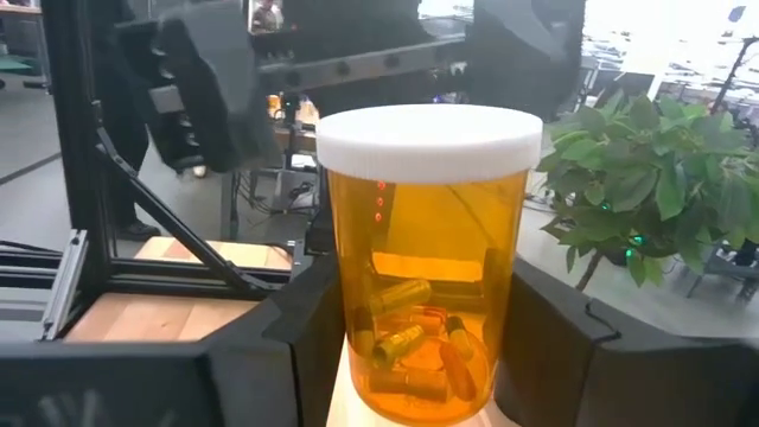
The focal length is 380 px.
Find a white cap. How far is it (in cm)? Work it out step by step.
Pixel: (428, 140)
Edges: (316, 143), (540, 143)
Apparent size = 540 - 316 = 224 px
True size ~ 4.3 cm
Depth = focal length * true size / apparent size = 380 * 4.3 / 224 = 7.3 cm
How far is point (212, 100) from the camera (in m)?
0.149
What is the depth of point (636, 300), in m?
2.715
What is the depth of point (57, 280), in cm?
53.0
